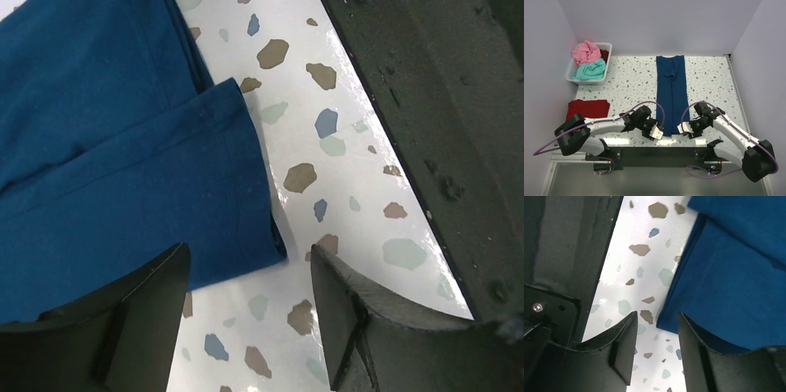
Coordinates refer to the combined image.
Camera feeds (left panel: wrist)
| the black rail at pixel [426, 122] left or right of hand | right |
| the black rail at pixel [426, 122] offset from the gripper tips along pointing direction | 5 cm |
